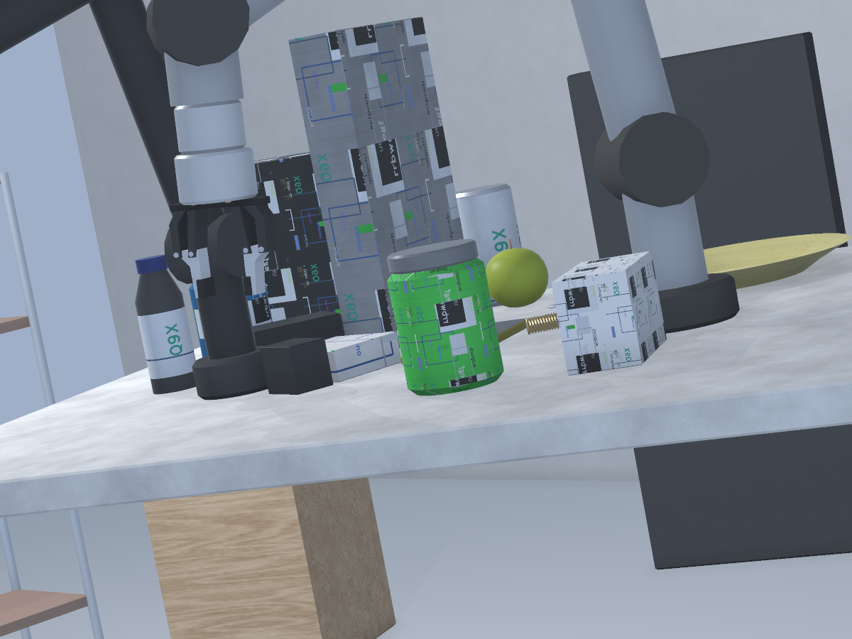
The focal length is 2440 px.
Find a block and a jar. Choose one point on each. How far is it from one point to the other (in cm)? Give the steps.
Block: at (297, 366), depth ≈ 213.0 cm
Jar: at (444, 318), depth ≈ 195.1 cm
Gap in the image plane ≈ 13.4 cm
Depth gap = 213.0 − 195.1 = 17.9 cm
Total distance = √(gap in the image plane² + depth gap²) = √(13.4² + 17.9²) = 22.4 cm
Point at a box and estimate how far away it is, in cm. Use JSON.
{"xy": [609, 313], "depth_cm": 192.1}
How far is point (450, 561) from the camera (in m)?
5.417
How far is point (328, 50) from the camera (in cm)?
229.2
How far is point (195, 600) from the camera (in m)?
4.706
